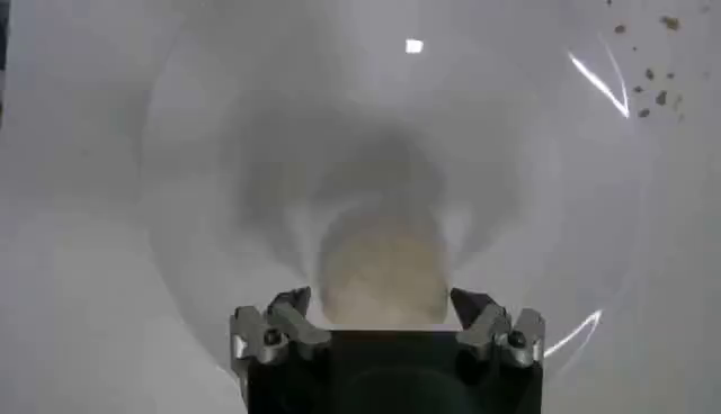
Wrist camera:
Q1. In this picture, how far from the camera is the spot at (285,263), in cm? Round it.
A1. I'd estimate 24 cm.

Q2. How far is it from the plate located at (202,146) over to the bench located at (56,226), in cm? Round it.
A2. It's about 10 cm.

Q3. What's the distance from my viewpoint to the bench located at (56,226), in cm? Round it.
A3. It's 23 cm away.

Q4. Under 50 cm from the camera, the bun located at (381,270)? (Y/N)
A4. Y

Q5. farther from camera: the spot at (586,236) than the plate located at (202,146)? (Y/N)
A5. Y

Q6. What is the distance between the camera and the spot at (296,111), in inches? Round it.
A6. I'd say 10 in.

